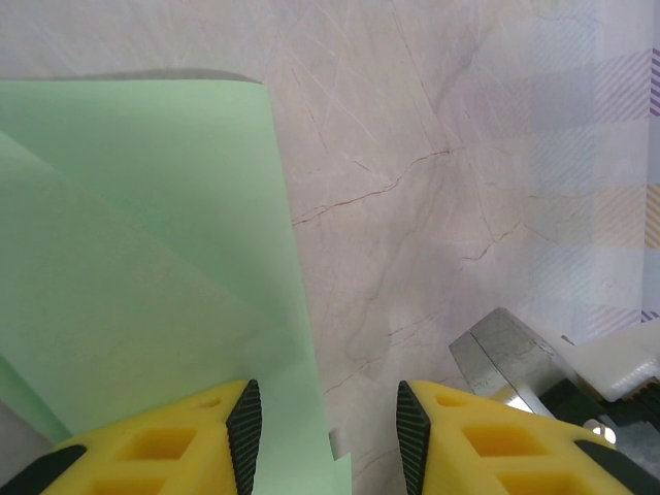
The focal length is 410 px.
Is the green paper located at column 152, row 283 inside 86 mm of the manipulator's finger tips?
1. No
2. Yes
2. Yes
